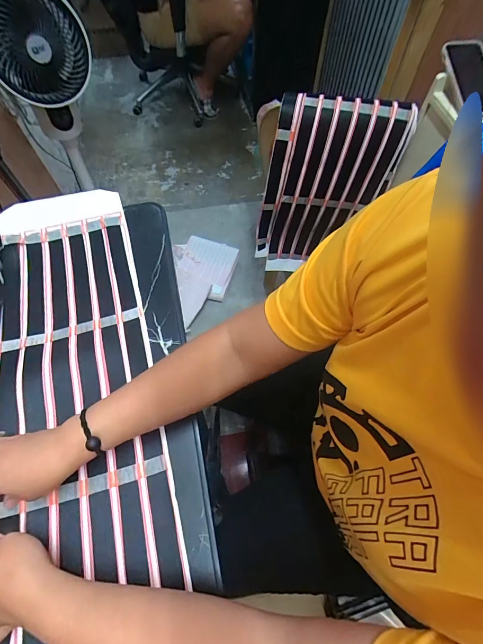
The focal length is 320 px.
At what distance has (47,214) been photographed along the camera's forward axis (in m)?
0.572

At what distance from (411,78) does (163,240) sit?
1333 millimetres

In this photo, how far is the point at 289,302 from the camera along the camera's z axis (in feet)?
1.091

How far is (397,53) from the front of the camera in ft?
3.934

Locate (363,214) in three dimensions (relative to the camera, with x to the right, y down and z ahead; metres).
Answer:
(0.106, -0.093, 0.279)

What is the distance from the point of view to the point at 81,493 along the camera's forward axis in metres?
0.389

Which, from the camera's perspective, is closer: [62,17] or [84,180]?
[62,17]

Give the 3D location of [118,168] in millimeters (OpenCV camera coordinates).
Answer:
(-661, -827, 1740)

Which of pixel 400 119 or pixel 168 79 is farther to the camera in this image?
pixel 168 79

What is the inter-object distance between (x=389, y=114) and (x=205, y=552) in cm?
79.5

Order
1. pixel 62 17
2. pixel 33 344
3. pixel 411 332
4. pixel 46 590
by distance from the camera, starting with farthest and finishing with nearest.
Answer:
pixel 62 17, pixel 33 344, pixel 46 590, pixel 411 332

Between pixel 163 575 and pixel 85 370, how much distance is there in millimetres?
273

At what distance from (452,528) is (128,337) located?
427mm

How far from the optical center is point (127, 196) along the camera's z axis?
5.386 feet

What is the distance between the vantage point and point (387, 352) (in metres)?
0.258

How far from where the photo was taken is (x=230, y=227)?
60.06 inches

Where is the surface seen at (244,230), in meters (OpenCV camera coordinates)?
(0.016, -0.439, 1.540)

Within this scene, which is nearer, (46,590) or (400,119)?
(46,590)

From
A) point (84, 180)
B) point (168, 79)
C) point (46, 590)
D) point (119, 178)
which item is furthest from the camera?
point (168, 79)

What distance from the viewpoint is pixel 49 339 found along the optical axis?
1.570 feet

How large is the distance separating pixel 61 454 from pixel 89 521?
104 mm

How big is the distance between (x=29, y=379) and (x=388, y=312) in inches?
18.51

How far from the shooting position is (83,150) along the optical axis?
5.747 feet
